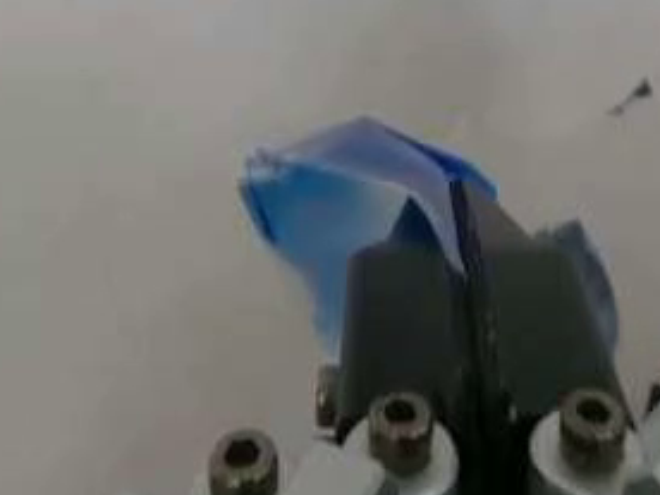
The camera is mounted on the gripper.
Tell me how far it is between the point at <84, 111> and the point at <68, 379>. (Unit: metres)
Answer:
0.125 metres
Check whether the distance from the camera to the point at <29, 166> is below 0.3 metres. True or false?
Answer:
False
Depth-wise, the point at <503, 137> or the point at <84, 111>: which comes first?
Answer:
The point at <84, 111>
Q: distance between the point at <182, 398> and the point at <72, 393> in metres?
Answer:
0.063 metres
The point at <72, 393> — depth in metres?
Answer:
0.443 metres
